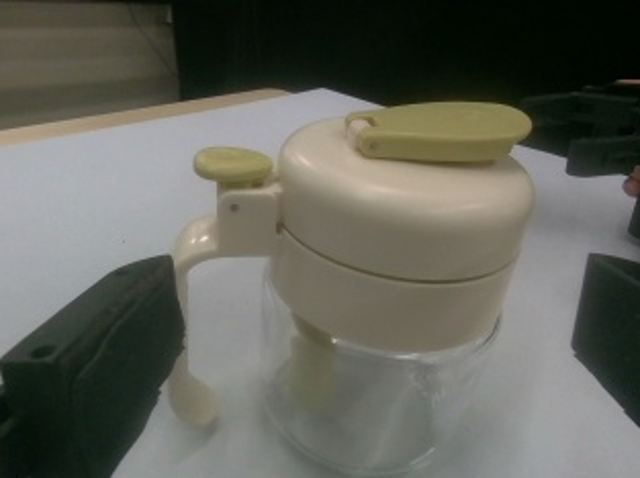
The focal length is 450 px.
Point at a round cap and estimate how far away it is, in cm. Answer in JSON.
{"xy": [409, 219], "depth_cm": 10.8}
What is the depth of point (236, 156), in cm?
12.4
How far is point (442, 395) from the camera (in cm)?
14.3
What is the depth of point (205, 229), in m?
0.130
